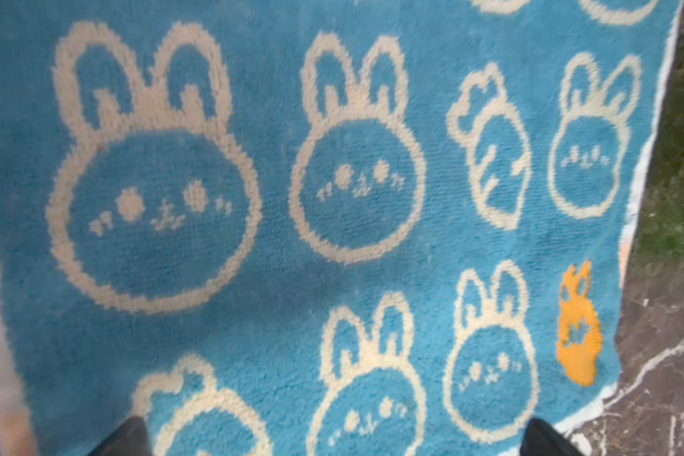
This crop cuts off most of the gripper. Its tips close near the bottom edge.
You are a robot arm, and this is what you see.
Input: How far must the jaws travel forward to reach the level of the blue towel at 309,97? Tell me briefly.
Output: 5.5 cm.
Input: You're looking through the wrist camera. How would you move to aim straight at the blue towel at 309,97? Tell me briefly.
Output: The move is 0.5 cm left and 6.8 cm up.
